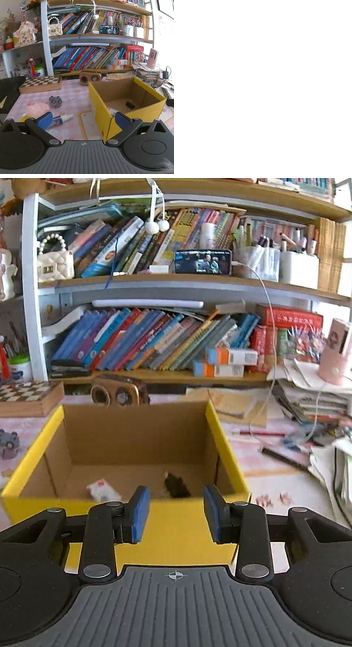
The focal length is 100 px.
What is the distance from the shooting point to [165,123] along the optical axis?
12.17 inches

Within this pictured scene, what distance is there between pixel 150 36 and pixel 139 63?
13.10 inches

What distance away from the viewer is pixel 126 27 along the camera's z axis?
0.63m

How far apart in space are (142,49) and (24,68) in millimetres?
1148

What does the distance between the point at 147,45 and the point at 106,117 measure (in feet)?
3.68

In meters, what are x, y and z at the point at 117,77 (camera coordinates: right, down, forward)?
(0.225, -0.066, 0.720)

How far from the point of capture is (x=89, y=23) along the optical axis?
0.66 m

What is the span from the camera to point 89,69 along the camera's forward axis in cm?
81.1

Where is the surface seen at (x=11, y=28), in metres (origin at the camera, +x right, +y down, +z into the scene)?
(-0.643, -0.513, 0.560)

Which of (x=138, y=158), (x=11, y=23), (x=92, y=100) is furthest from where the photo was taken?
(x=11, y=23)

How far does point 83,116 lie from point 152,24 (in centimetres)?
98.4

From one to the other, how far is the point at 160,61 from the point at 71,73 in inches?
51.71

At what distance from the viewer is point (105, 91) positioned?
17.55 inches

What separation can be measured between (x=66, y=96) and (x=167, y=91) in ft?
1.95

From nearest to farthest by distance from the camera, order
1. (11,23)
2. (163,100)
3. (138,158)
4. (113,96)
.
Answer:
(138,158) < (163,100) < (113,96) < (11,23)

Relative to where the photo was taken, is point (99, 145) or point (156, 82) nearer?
point (99, 145)

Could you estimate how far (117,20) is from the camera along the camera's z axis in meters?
0.67

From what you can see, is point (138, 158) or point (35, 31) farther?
point (35, 31)

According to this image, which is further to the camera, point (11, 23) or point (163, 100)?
point (11, 23)

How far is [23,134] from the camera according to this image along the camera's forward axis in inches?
2.30

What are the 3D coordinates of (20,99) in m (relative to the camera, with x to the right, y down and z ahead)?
(-0.396, 0.073, 0.494)

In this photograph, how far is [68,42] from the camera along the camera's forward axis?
2.681ft

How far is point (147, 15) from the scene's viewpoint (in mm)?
647
